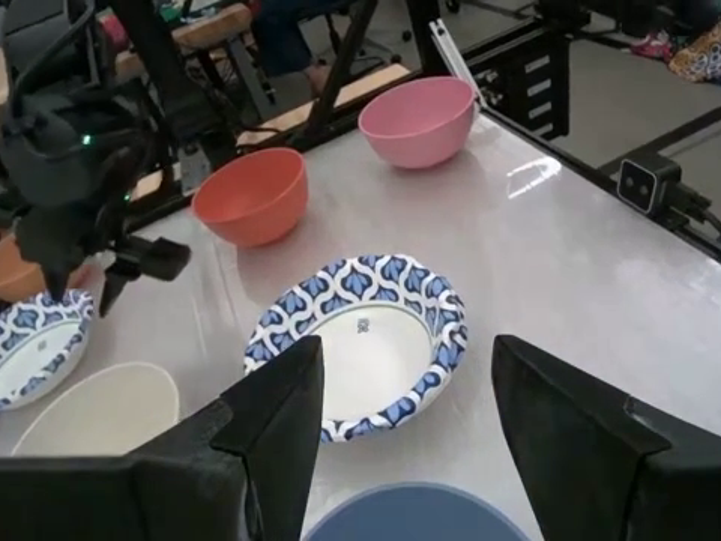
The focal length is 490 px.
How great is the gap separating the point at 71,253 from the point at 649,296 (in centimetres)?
45.6

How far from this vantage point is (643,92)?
2045mm

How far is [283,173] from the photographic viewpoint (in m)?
0.62

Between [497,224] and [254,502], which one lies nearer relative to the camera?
[254,502]

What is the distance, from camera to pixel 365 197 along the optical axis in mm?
611

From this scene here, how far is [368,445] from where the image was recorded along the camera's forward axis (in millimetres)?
374

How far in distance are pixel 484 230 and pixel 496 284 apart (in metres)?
0.08

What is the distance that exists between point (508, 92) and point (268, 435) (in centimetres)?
83.4

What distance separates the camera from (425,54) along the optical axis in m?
0.70

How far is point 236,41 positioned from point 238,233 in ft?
4.85

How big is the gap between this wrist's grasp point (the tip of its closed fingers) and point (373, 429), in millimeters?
228

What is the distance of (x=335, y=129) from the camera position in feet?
2.46

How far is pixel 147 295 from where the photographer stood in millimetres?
601

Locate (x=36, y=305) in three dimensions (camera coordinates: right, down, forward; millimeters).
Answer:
(-394, 43, 587)

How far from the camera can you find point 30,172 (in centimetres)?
32.6

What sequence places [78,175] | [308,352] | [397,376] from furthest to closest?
[397,376] → [78,175] → [308,352]

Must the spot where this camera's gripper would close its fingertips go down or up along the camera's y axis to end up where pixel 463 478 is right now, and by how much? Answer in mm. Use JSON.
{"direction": "down", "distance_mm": 125}

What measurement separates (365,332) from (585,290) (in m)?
0.19

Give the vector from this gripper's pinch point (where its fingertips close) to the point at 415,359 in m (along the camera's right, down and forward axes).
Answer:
(0.035, 0.054, 0.295)

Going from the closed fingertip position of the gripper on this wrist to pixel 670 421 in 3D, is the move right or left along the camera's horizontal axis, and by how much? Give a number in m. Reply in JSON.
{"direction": "right", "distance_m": 0.032}

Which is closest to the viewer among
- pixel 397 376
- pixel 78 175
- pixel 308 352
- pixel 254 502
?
pixel 254 502

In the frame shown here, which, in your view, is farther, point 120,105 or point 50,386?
point 50,386

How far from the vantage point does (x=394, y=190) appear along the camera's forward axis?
1.982 ft

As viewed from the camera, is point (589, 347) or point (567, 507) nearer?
point (567, 507)

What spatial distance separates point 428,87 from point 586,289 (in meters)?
0.36

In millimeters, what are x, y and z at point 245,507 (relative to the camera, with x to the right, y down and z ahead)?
(-14, 29, 60)

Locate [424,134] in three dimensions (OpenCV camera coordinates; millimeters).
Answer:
(73, -155, 557)
